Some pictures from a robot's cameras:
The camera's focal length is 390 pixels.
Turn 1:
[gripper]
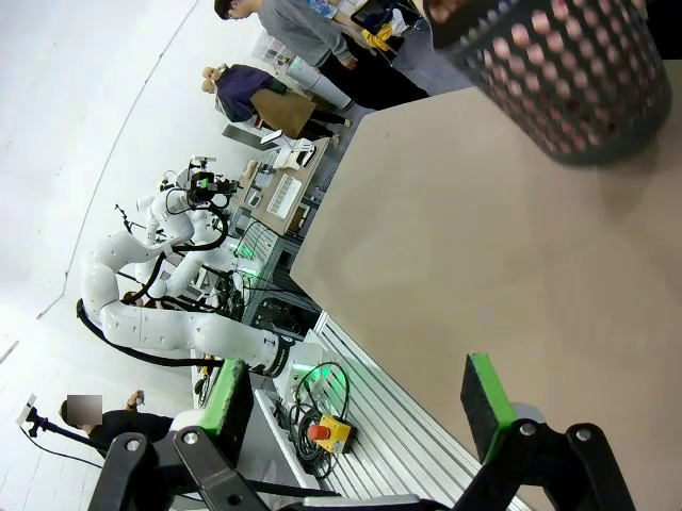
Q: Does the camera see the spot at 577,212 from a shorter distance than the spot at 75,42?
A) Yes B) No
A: A
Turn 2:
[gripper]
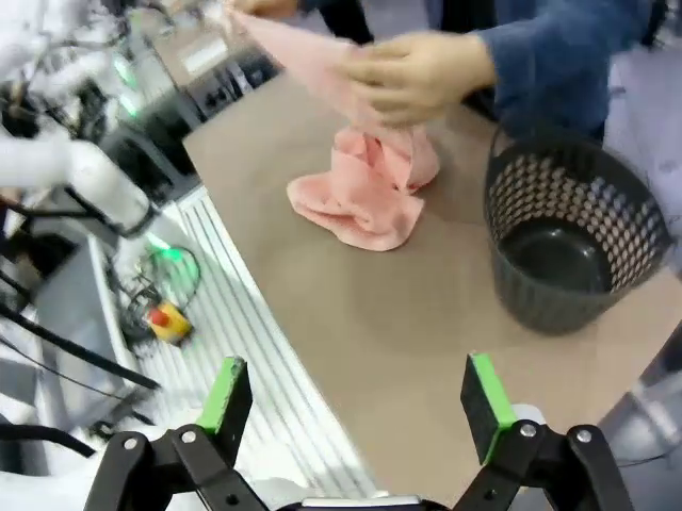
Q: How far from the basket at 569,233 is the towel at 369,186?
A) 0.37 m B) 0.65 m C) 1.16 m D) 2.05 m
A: A
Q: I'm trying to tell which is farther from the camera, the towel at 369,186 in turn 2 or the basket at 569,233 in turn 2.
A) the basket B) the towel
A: B
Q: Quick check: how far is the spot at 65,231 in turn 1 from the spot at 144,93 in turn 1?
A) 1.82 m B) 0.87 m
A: A
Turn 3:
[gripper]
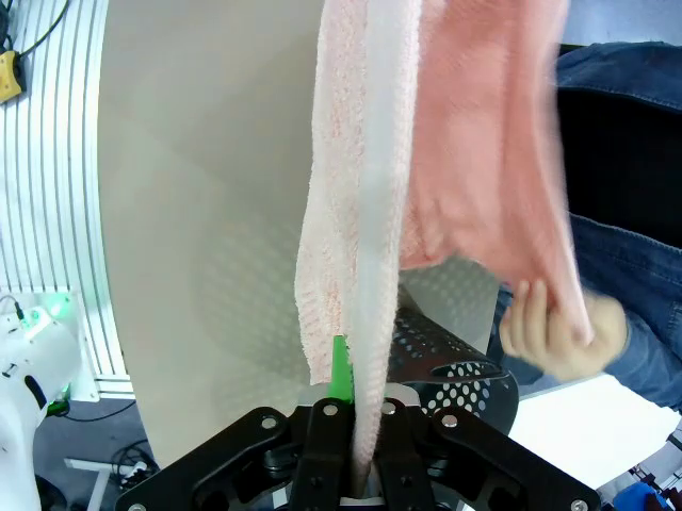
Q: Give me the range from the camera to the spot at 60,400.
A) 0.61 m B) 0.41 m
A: A
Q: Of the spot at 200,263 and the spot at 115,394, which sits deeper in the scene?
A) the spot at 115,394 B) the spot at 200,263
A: A
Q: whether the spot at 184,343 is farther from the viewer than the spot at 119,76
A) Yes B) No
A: A
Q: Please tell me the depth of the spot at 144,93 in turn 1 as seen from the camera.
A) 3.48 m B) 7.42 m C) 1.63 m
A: A
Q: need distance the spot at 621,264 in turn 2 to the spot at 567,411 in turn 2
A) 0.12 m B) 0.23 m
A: B
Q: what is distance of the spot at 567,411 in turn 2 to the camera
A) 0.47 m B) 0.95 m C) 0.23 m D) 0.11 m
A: A
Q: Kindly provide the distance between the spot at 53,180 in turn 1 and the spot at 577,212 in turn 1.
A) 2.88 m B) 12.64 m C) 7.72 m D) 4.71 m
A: D
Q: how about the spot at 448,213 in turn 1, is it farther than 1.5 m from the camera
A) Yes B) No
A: B
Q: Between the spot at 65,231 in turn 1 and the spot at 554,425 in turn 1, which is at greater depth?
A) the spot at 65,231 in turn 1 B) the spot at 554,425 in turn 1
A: A
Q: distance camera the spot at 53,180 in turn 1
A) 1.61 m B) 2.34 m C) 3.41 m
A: C
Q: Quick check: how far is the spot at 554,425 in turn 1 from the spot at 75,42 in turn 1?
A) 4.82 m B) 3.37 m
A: A
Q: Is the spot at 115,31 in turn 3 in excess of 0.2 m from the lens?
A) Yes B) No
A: A
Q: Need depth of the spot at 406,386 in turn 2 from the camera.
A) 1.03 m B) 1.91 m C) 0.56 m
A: C
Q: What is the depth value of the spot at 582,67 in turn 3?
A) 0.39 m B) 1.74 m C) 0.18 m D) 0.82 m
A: A
